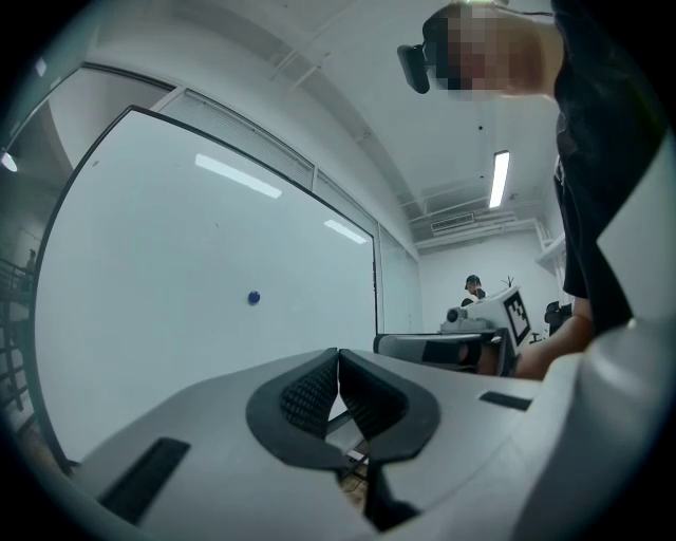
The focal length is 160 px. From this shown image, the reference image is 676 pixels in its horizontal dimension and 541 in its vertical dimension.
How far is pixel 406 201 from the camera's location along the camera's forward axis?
316.3 centimetres

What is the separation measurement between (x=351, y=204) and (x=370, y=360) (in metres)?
1.66

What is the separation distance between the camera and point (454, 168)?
210.4 centimetres

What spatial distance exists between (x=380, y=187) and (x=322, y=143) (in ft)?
4.49

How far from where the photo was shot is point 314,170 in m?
1.17

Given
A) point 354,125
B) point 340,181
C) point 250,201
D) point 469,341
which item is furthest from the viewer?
point 354,125

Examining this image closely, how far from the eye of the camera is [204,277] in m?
0.30

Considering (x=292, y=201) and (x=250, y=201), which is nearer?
(x=250, y=201)

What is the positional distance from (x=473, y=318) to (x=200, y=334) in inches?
19.23

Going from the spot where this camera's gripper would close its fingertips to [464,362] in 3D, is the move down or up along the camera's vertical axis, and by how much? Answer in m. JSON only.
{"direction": "down", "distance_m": 0.043}

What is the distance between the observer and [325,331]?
1.817ft

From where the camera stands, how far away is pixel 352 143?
189.9cm

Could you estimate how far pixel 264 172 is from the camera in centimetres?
45.0

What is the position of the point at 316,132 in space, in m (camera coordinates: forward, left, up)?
(1.303, 0.221, 1.389)

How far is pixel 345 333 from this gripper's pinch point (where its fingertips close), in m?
0.57

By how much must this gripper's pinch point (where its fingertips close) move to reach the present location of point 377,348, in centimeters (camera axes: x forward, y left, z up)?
(3.4, -3.0, -2.3)

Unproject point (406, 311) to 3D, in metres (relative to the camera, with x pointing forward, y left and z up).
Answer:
(2.473, -1.119, -0.677)

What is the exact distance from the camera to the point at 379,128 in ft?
5.41

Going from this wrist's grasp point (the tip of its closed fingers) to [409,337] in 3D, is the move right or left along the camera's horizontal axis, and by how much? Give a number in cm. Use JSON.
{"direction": "right", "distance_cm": 6.0}

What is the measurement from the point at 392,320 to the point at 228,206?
2075 millimetres

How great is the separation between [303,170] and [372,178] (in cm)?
151.1

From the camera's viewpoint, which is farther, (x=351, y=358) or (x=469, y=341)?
(x=469, y=341)

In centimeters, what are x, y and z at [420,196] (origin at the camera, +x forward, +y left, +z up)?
(285.8, -167.6, 151.2)

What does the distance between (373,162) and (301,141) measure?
1612 millimetres

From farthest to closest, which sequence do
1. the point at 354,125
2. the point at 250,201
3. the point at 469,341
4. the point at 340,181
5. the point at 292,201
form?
the point at 354,125 > the point at 340,181 > the point at 292,201 > the point at 250,201 > the point at 469,341

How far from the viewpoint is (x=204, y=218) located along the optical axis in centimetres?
30.7
